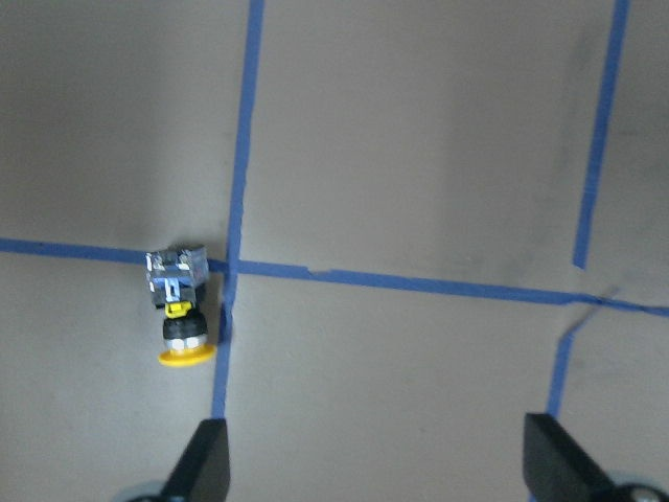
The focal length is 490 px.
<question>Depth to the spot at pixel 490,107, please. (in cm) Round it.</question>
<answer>33</answer>
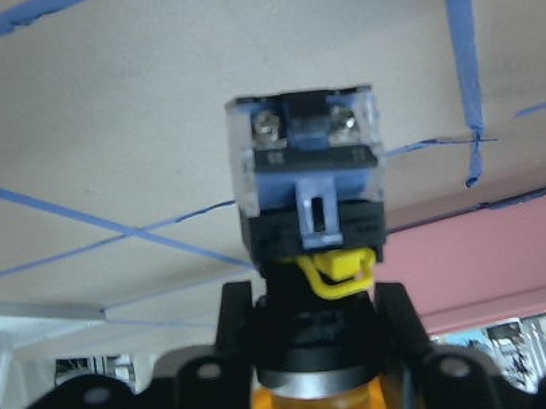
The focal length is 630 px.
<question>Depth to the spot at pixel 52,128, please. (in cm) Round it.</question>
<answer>26</answer>
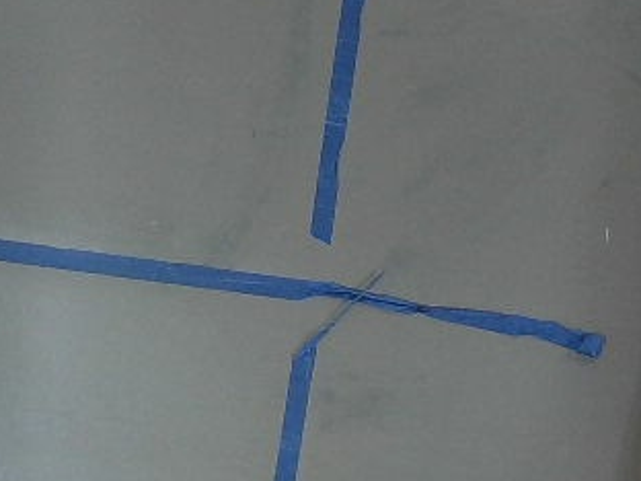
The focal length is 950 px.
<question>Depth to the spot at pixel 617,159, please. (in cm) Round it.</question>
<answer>45</answer>
